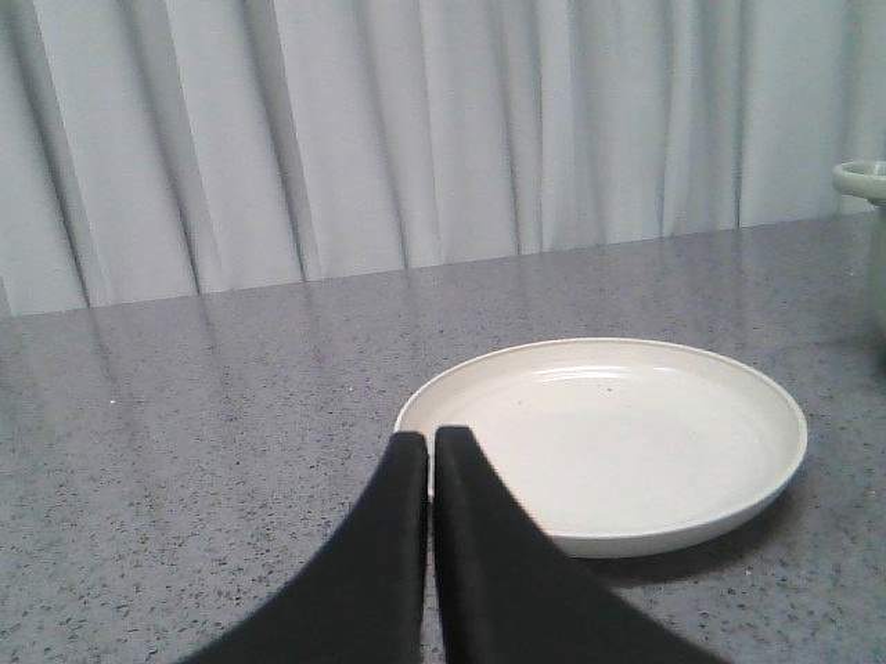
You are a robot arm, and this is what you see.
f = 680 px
### In the direction the gripper is pointing, how far off is the empty white plate located at 609,443? Give it in meters. Round it. Answer in a sentence.
In the pointing direction, the distance still to close between the jaws and the empty white plate located at 609,443 is 0.20m.

### Which side would I find the empty white plate located at 609,443 on relative to my fingers, left or right? Answer in a sentence.
Relative to the end effector, the empty white plate located at 609,443 falls on the right.

